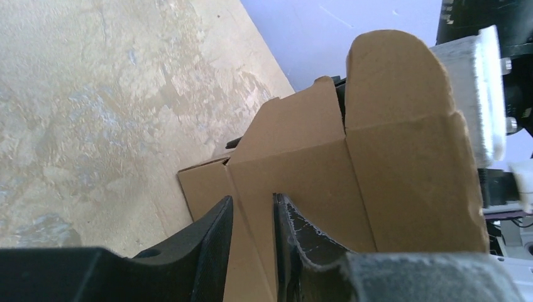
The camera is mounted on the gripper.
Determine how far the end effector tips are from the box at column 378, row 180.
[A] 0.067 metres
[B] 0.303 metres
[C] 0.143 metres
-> [A]
